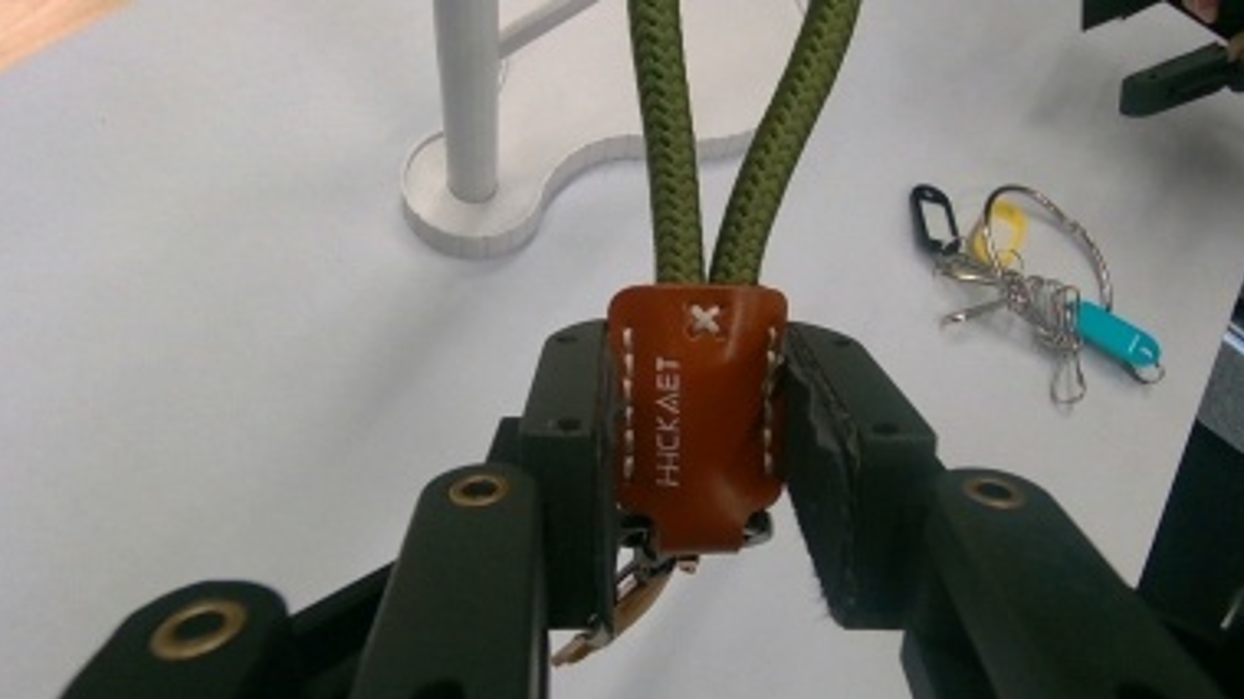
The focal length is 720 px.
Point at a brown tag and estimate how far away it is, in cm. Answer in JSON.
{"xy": [694, 333], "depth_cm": 10.3}
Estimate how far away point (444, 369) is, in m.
0.276
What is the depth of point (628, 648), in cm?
25.2
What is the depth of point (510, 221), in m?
0.292
